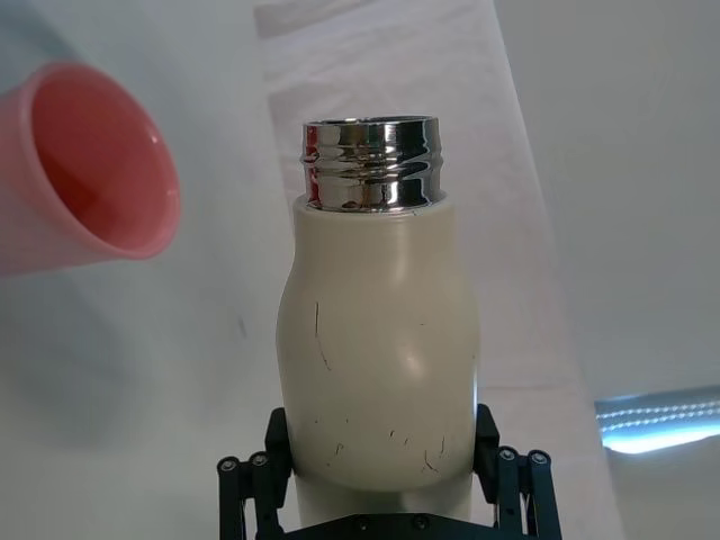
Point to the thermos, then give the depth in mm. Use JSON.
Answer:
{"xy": [377, 360], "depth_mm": 120}

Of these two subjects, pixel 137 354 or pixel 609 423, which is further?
pixel 609 423

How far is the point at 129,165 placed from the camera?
180 millimetres

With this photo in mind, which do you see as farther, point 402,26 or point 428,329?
point 402,26

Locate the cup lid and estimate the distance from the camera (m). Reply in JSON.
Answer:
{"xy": [102, 169], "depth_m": 0.181}

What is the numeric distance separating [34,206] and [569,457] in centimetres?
56.5

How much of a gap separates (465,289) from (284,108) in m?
0.568

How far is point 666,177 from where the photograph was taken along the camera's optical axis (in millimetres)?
653

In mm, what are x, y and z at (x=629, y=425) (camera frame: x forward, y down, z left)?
(708, 240, -429)

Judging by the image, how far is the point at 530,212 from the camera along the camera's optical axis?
545 millimetres

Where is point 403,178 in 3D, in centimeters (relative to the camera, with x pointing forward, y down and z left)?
(11.5, -2.6, -1.0)

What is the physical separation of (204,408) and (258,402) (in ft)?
0.257

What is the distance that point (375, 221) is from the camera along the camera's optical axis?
0.113 metres

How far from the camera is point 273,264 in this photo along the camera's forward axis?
1.544 feet

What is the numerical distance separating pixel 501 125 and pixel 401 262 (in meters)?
0.509

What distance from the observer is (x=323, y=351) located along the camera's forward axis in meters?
0.123

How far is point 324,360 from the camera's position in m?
0.124

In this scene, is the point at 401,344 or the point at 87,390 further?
the point at 87,390

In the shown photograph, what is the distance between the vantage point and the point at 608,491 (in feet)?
1.675
